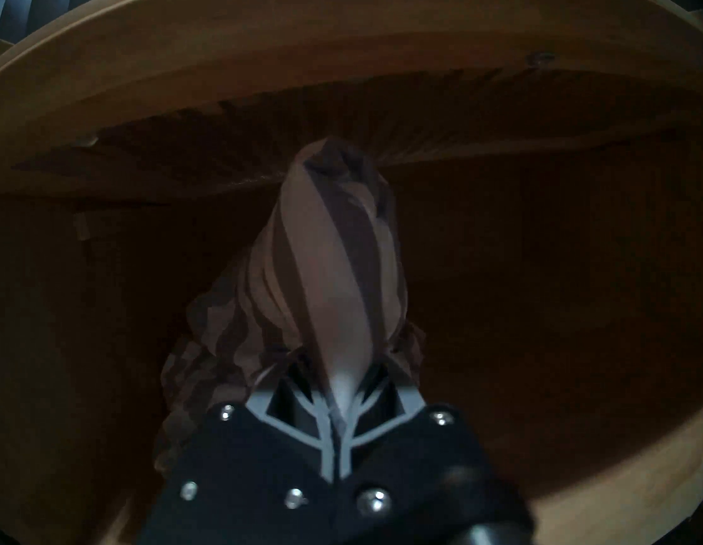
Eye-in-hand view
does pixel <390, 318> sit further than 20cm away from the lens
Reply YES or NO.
NO
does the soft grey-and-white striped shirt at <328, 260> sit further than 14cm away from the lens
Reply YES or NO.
NO
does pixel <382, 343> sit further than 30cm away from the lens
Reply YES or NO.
NO
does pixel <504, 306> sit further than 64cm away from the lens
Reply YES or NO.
NO
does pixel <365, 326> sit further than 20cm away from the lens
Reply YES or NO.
NO
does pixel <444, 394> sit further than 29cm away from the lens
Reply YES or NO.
NO
